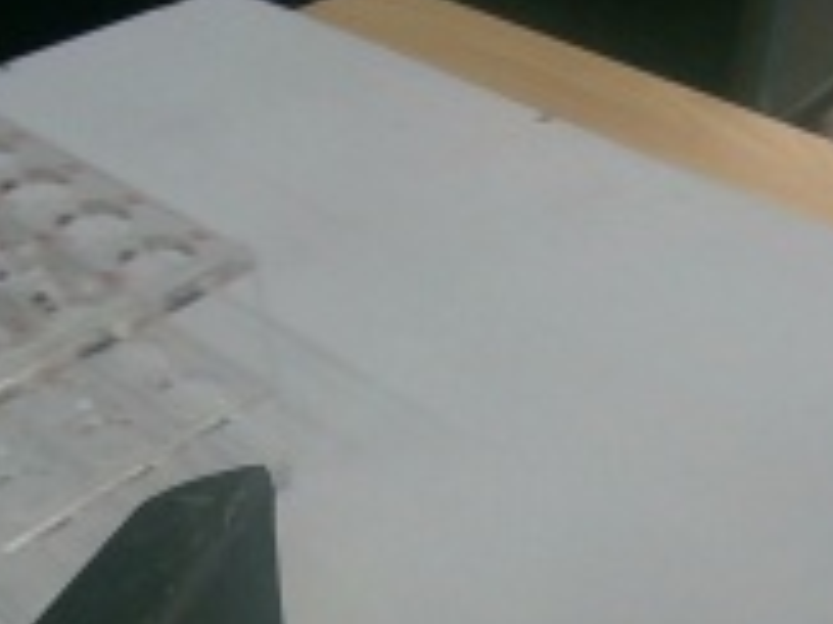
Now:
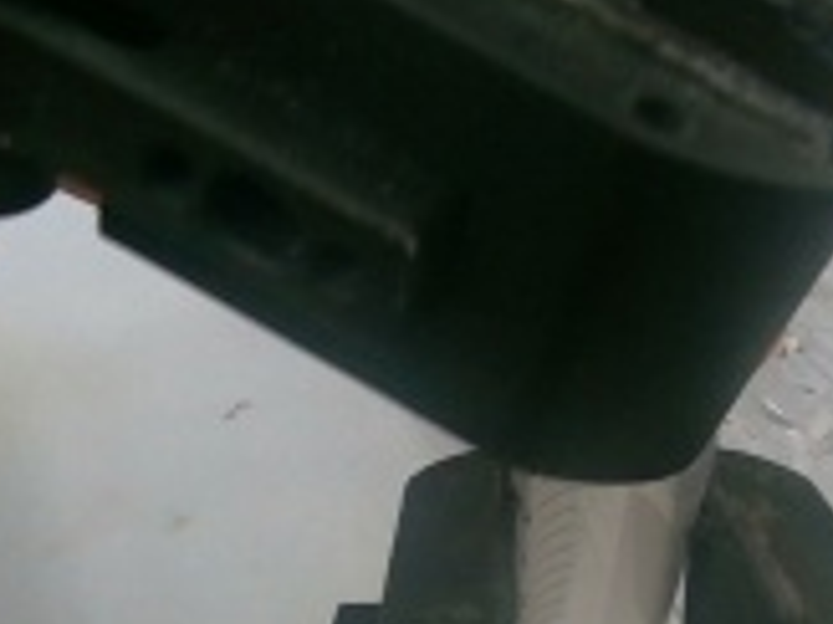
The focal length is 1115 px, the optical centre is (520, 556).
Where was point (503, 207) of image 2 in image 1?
moved
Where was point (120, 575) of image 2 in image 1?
out of view
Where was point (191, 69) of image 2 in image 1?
moved
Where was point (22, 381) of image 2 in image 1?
out of view
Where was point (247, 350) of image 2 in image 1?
out of view
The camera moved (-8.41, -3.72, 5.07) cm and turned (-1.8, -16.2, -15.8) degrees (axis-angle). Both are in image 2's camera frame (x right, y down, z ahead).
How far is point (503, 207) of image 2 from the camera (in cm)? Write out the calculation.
In image 1: it moved, so can't triangulate
Depth: about 5.5 cm
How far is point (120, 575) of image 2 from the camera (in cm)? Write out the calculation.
In image 1: out of view, so can't triangulate
Depth: about 25.7 cm
